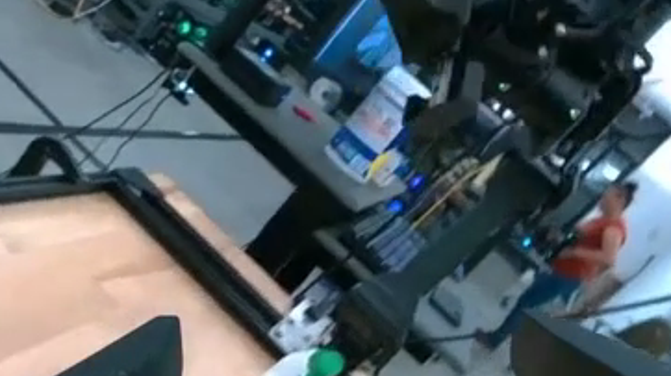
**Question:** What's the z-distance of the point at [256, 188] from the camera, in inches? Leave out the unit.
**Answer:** 160.9

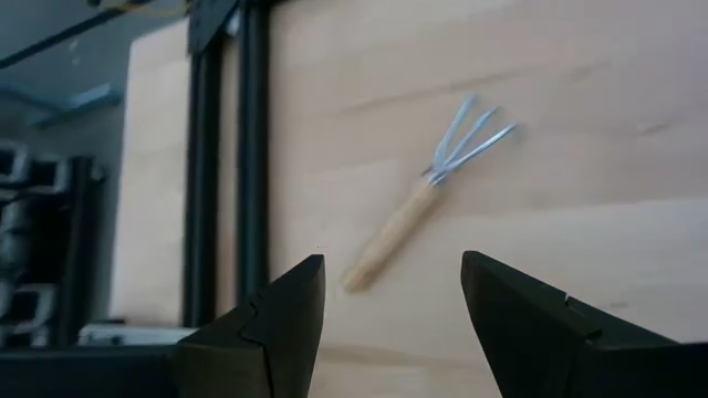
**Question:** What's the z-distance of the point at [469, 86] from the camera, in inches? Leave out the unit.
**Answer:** 9.6

